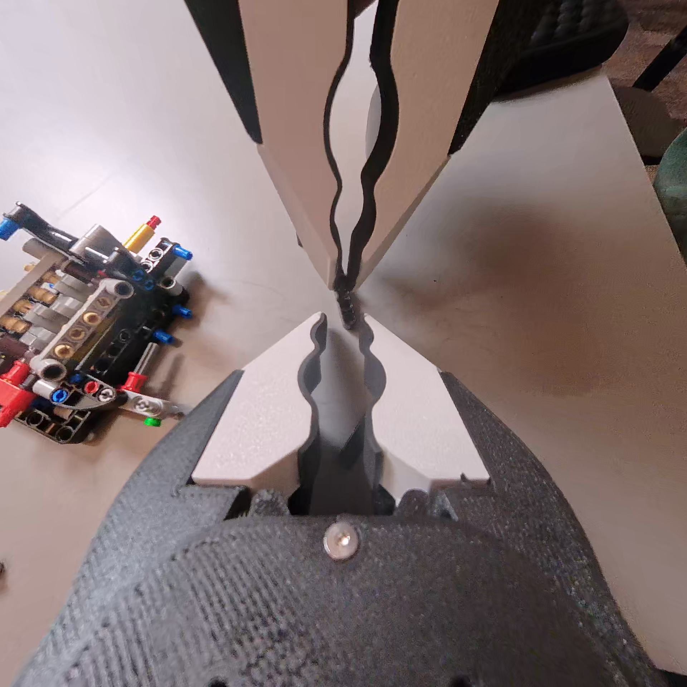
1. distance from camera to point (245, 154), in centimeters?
The depth is 19.2 centimeters.
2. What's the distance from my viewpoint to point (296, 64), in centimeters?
About 7.3 centimeters.
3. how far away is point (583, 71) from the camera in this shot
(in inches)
Its depth is about 9.1 inches.
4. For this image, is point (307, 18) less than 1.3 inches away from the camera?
No.
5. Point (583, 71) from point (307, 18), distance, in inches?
My estimate is 11.6 inches.
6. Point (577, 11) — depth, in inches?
It's 8.6 inches away.
